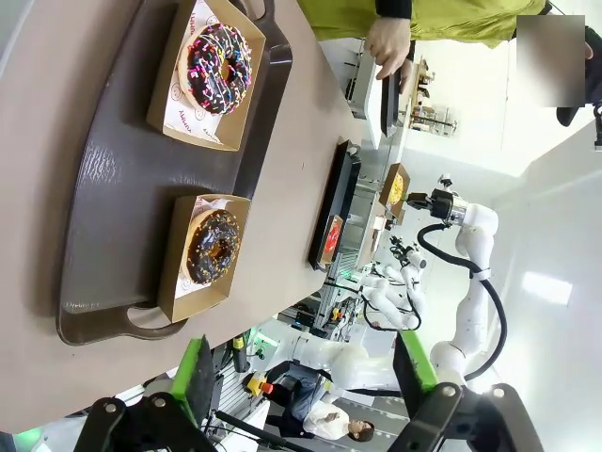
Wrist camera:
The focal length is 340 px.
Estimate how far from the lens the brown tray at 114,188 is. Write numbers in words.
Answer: One foot.
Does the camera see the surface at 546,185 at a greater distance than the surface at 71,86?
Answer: Yep.
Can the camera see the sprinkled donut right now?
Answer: Yep.
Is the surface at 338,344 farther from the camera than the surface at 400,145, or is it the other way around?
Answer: The surface at 400,145.
